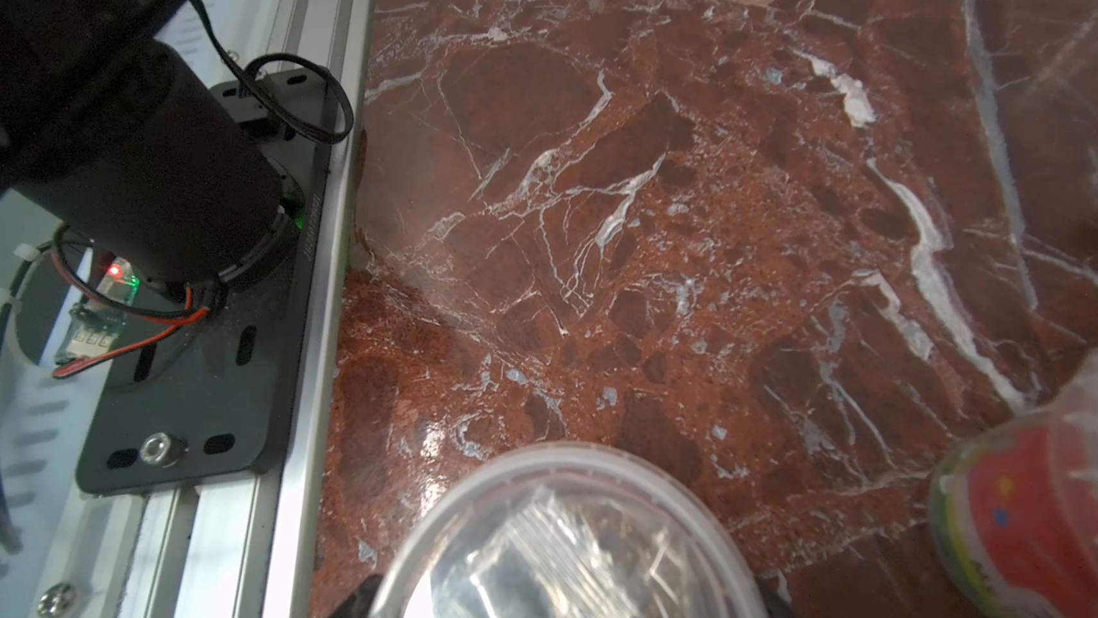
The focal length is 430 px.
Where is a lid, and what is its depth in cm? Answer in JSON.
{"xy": [567, 604], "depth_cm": 7.5}
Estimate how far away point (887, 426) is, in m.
0.139
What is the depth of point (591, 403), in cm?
15.2
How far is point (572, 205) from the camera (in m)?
0.188
